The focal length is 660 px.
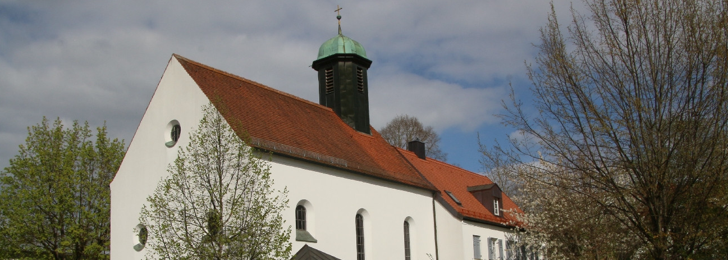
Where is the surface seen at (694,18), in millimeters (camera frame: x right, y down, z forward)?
(6474, -2176, 12903)

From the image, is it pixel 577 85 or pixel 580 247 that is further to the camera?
pixel 580 247

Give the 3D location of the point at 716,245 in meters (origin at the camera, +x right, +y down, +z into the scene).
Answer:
(7.54, 2.46, 14.08)

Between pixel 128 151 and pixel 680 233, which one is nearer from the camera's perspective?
pixel 680 233

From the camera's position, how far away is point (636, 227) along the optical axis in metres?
13.8

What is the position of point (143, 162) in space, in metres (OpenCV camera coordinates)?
(-6.21, 0.92, 18.52)

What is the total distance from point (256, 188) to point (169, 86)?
550 cm

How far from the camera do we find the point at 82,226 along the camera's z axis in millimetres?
22672

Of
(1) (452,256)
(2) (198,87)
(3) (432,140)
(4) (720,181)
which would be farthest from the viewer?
(3) (432,140)

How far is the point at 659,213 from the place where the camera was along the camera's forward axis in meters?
13.0

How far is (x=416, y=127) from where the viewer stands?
147 ft

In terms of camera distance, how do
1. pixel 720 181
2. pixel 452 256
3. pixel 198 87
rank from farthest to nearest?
pixel 452 256, pixel 198 87, pixel 720 181

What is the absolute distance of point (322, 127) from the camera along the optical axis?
72.2 feet

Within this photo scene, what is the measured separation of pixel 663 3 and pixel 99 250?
19.5m

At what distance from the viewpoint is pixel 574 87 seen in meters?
13.4

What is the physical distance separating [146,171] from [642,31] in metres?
13.1

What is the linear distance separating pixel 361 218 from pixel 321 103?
6821mm

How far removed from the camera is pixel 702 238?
1329cm

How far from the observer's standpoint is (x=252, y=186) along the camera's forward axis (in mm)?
14007

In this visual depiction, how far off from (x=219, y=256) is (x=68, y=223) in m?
11.4

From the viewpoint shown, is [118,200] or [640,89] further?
[118,200]

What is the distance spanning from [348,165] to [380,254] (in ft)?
10.1

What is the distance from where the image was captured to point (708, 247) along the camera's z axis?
14008 millimetres
